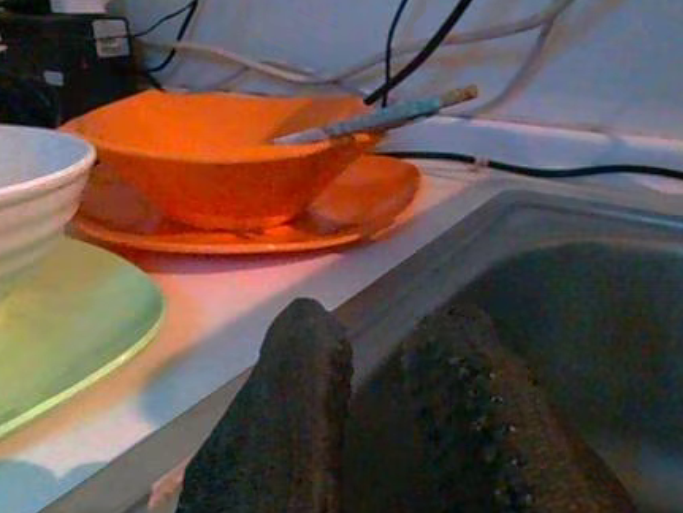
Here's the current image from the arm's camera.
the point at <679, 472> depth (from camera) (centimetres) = 39
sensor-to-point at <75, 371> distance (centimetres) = 21
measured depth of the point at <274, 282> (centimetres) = 31
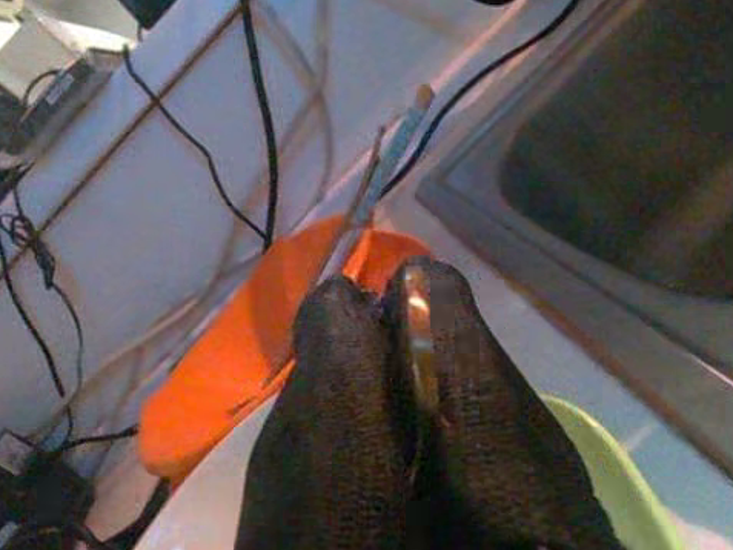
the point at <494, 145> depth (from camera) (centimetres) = 44
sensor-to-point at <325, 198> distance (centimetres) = 54
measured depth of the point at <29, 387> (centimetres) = 56
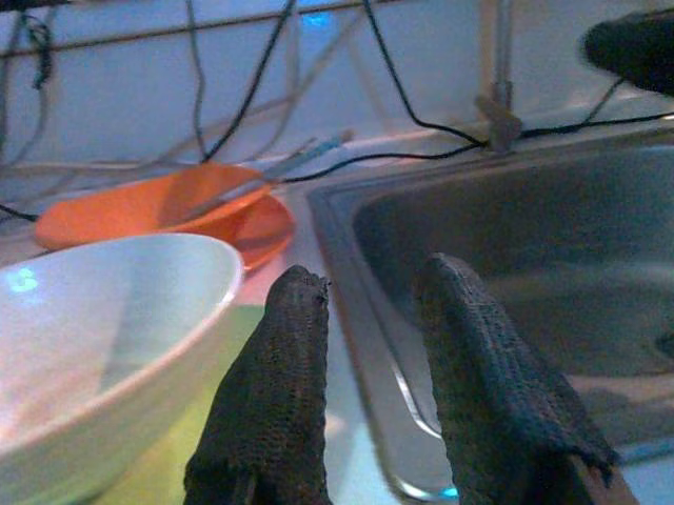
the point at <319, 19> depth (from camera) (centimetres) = 47
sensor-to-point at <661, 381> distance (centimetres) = 18
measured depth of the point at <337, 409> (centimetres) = 20
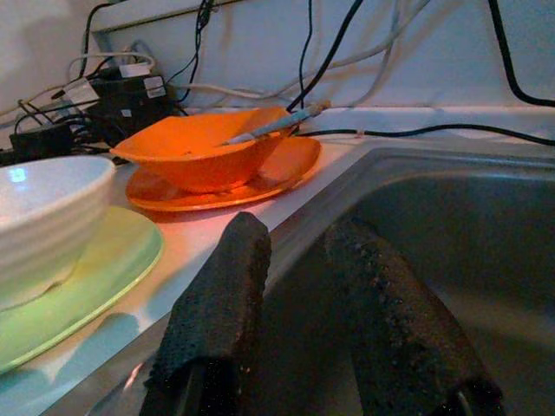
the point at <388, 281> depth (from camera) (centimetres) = 7
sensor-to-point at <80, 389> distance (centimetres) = 16
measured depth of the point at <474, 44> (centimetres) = 36
